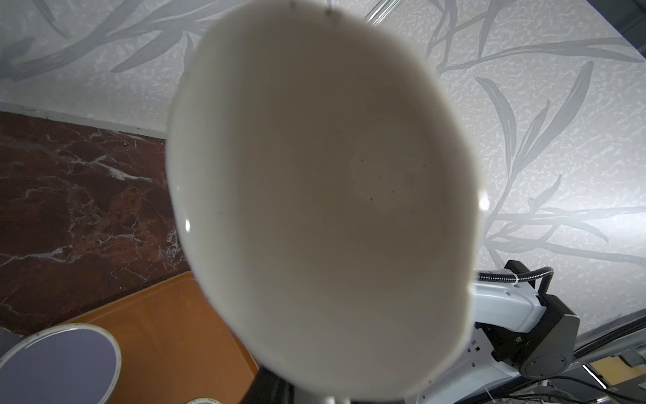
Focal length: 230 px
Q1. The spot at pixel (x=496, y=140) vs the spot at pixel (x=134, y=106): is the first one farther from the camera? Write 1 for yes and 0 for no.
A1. 1

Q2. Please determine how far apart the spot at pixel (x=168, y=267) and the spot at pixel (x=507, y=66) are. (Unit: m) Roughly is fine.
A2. 0.91 m or so.

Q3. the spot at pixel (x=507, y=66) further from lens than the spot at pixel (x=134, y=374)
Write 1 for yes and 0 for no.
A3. 1

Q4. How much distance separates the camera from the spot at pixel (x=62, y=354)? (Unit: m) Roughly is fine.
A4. It's roughly 0.18 m from the lens.

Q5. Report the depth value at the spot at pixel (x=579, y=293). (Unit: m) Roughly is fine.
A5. It's roughly 0.60 m from the lens.

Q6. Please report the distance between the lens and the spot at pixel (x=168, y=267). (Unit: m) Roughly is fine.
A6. I'd estimate 0.37 m.

